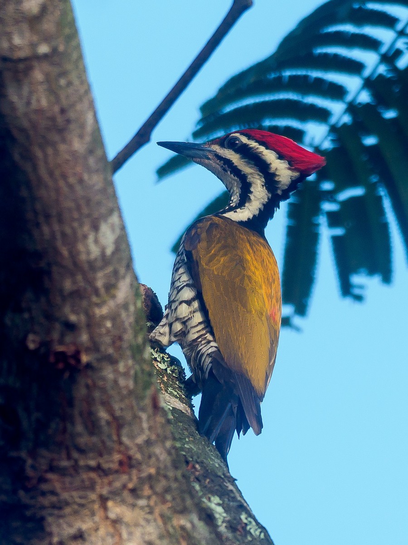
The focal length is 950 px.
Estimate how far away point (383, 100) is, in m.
0.58
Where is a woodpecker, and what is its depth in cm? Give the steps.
Location: (232, 279)
Edges: (221, 456), (248, 129)
Apparent span = √((248 - 221)² + (456 - 129)²) = 328 px
Real span ≈ 26.0 cm
Depth = focal length × real span / apparent span = 950 × 26.0 / 328 = 75.3 cm
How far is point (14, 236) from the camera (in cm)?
42.6
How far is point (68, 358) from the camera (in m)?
0.43
